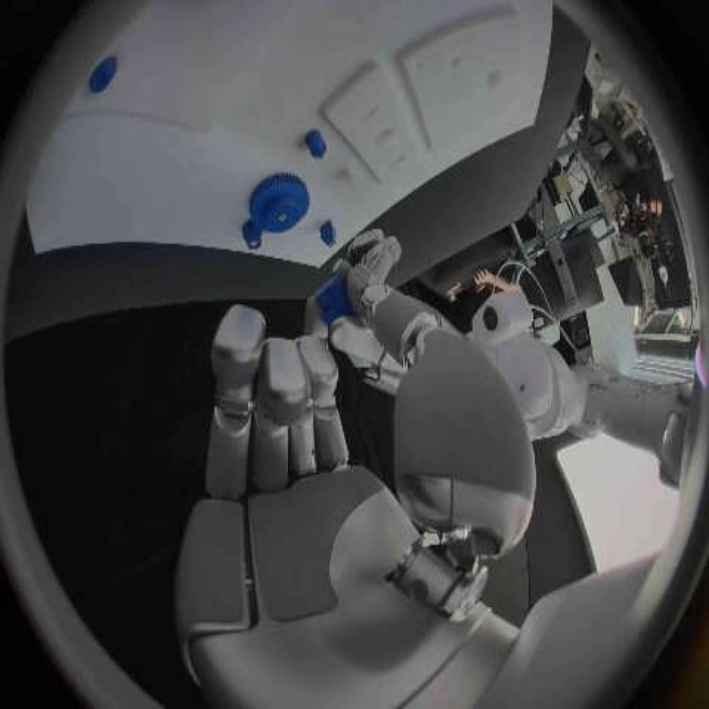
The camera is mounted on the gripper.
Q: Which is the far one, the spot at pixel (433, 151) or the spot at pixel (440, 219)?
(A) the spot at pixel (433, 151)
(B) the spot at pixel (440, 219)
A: B
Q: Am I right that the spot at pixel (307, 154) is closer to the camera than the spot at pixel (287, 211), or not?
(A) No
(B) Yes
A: B
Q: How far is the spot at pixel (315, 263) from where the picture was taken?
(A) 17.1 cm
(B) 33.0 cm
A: B
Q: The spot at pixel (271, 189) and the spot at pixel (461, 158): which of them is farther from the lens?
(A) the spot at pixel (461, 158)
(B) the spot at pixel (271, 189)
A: A
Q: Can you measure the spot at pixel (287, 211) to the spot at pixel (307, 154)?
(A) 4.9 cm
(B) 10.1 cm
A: A
